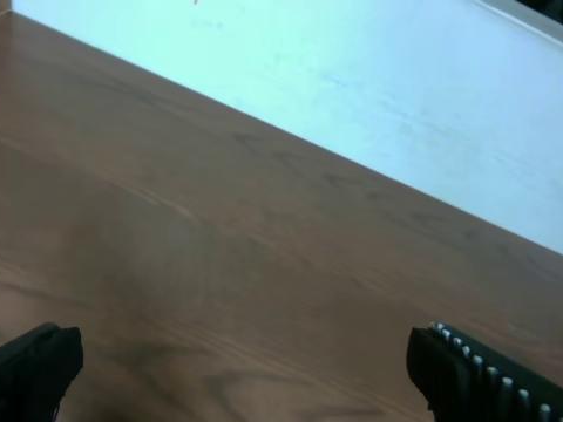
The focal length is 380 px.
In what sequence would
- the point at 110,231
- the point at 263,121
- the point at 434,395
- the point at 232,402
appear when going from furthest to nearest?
the point at 263,121 → the point at 110,231 → the point at 232,402 → the point at 434,395

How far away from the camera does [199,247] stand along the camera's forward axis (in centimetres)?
51.2

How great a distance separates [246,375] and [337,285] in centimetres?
20.9

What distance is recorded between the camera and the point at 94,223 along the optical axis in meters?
0.47

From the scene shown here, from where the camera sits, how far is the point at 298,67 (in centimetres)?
72.6

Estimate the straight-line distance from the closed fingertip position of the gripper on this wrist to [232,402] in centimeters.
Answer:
34.4

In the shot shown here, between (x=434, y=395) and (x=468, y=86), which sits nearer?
(x=434, y=395)

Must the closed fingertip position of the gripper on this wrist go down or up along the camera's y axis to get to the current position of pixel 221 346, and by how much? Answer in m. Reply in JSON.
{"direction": "down", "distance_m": 0.121}

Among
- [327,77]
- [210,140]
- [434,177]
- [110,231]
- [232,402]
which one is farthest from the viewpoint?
[434,177]

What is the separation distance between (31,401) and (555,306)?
933 millimetres

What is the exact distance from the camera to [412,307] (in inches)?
24.14

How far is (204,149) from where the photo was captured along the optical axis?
0.66 metres

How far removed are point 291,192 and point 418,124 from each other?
0.31 meters

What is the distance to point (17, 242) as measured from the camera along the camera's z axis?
404 millimetres

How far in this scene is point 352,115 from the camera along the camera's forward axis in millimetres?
782

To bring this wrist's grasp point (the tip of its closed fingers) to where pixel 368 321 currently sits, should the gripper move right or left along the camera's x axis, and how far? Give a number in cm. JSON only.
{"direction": "right", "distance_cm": 13.2}

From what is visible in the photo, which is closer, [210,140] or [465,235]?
[210,140]

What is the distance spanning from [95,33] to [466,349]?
0.83 metres

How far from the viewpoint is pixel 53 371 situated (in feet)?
0.29

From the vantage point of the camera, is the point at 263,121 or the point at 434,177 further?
the point at 434,177

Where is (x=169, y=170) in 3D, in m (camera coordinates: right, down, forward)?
(-0.178, -0.064, 0.590)

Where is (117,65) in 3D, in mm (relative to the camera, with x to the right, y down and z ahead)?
(-325, -291, 728)

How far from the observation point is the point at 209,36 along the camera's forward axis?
69.9cm

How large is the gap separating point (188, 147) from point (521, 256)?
0.75 meters

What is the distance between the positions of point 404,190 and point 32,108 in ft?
2.38

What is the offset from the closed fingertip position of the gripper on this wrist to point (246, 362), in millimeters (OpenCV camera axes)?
(-31, 139, 335)

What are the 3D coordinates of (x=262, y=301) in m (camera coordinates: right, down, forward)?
(-0.026, 0.118, 0.496)
